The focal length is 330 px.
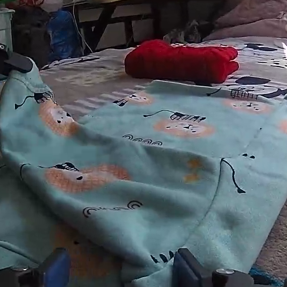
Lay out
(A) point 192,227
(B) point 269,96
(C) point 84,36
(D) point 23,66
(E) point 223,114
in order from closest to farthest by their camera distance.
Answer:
(A) point 192,227 → (D) point 23,66 → (E) point 223,114 → (B) point 269,96 → (C) point 84,36

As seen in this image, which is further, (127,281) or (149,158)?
(149,158)

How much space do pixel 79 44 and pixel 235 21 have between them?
32.01 inches

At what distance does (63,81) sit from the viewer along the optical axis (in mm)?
668

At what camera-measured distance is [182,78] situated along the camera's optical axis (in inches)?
23.61

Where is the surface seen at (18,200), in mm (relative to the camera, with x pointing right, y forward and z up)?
(-93, 236, -41)

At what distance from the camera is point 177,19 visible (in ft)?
7.385

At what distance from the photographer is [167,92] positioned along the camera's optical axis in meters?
0.494

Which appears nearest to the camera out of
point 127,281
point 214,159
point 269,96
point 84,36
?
point 127,281

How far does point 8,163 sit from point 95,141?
0.080 m

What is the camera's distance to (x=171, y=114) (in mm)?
401

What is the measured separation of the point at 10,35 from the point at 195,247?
1.368m

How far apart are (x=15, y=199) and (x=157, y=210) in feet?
0.364

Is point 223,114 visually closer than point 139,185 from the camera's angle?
No

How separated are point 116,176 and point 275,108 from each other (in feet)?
0.789

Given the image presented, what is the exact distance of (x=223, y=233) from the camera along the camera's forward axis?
0.579 ft

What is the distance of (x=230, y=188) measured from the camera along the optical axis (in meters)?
0.211

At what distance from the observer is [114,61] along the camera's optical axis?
0.837 meters

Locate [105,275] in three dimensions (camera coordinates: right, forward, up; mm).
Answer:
(-19, 165, -69)

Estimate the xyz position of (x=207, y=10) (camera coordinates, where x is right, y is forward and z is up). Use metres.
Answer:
(0.422, 2.049, 0.873)

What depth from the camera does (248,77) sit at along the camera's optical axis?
0.610 meters

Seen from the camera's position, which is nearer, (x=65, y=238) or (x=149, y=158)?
(x=65, y=238)

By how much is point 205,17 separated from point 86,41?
89.9 cm
